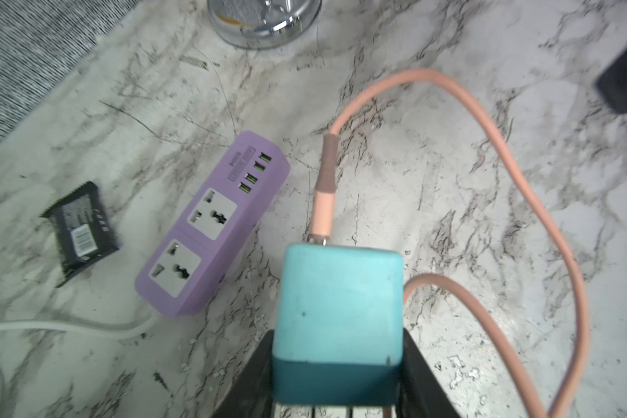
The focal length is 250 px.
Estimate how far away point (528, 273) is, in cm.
19.9
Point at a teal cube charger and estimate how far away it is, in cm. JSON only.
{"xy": [340, 310], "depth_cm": 7.4}
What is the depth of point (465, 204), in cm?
21.9
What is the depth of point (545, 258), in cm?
20.1
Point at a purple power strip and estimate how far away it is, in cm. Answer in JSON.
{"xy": [213, 226], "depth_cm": 20.2}
